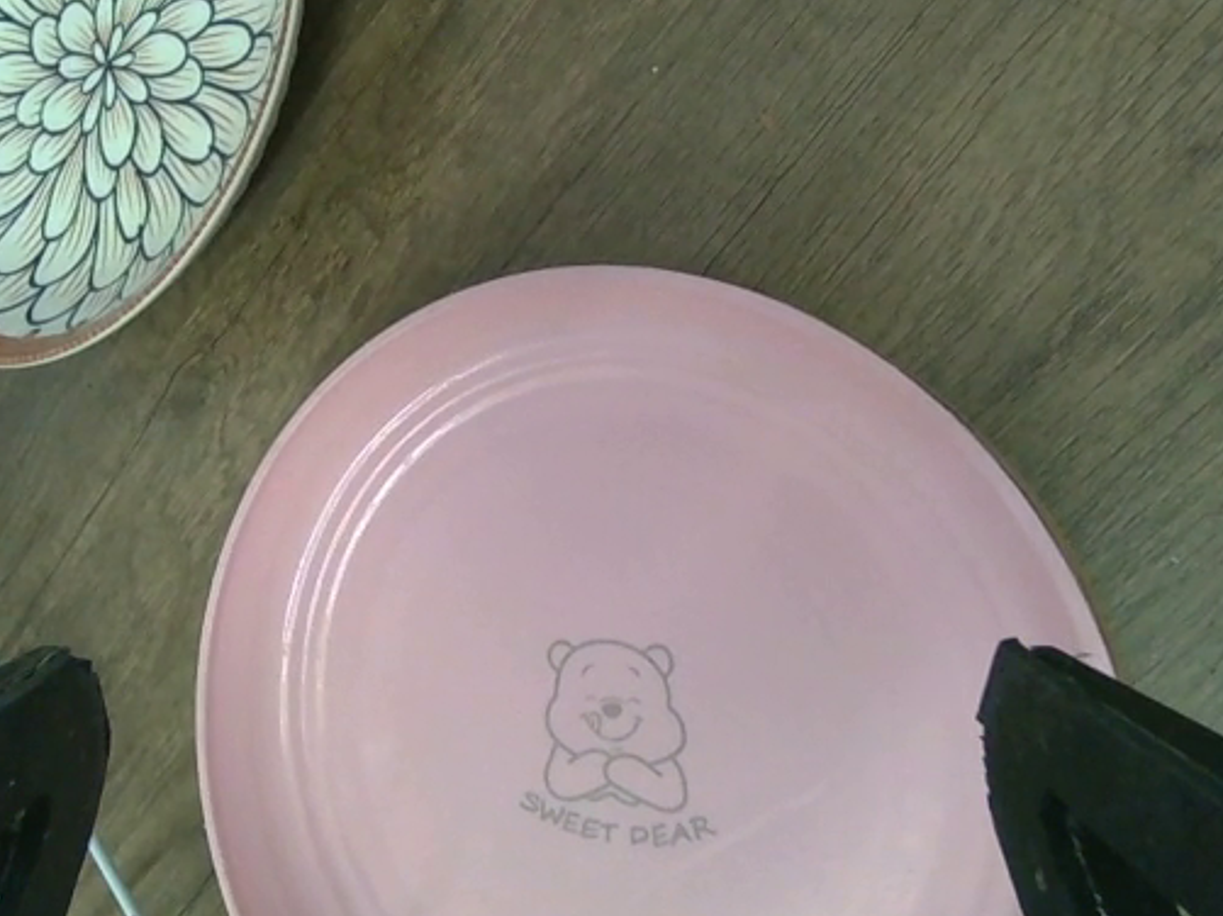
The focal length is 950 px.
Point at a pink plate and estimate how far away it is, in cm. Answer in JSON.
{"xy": [620, 588], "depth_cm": 21.4}
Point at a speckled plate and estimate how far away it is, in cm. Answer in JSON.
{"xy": [74, 23], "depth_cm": 32.5}
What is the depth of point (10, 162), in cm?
33.2
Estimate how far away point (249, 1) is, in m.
0.288
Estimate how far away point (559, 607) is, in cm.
21.9
